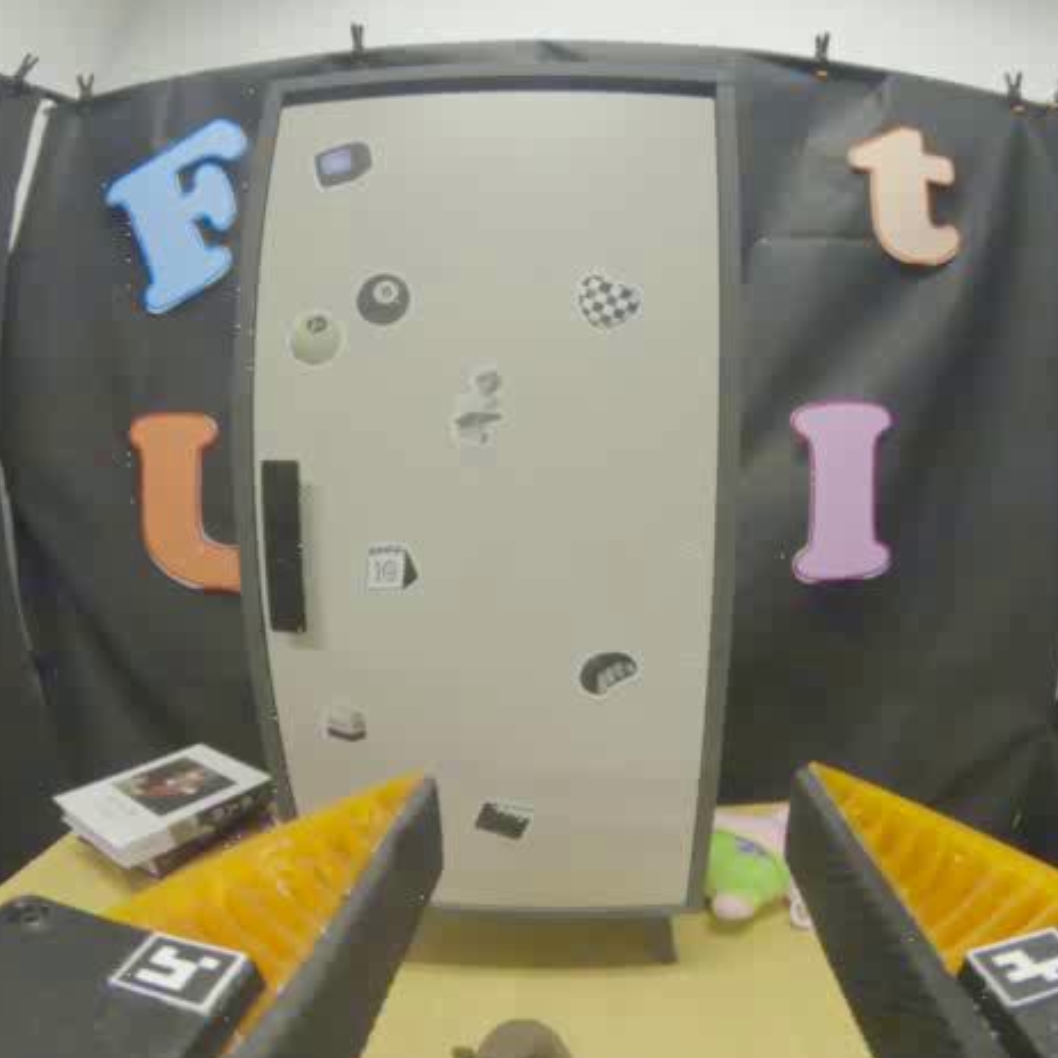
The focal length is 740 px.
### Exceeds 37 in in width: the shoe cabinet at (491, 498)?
no

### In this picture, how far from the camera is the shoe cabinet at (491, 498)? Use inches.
The distance between the lens and the shoe cabinet at (491, 498) is 21.0 in.

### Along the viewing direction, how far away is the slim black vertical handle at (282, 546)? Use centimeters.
The slim black vertical handle at (282, 546) appears at a camera distance of 52.6 cm.

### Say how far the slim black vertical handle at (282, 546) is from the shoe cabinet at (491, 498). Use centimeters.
Taking depth into account, the slim black vertical handle at (282, 546) and the shoe cabinet at (491, 498) are 16.7 cm apart.

